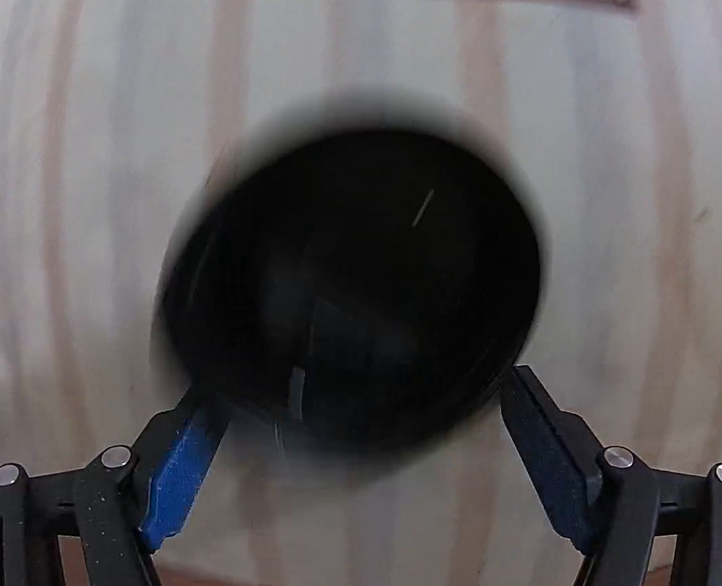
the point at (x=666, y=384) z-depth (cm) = 12.8
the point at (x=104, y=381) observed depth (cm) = 15.4
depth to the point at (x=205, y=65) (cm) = 12.8
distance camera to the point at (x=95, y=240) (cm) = 14.4
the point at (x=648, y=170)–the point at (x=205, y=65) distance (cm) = 16.2
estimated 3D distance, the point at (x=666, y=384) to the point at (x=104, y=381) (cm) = 22.7
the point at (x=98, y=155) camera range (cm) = 13.8
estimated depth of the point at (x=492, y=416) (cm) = 13.6
